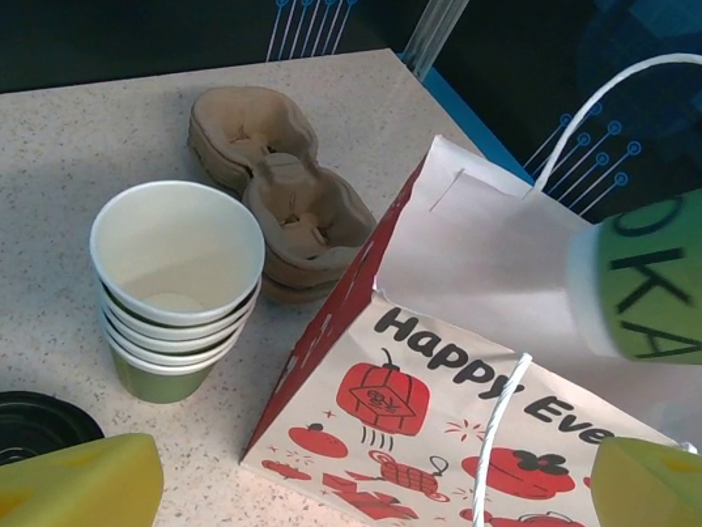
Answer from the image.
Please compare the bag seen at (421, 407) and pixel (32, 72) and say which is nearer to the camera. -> bag seen at (421, 407)
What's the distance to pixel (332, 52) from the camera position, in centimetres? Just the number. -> 73.4
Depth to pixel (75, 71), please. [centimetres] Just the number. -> 52.6
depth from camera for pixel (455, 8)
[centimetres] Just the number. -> 75.6
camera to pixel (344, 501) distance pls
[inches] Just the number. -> 15.0
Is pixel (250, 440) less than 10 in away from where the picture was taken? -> no
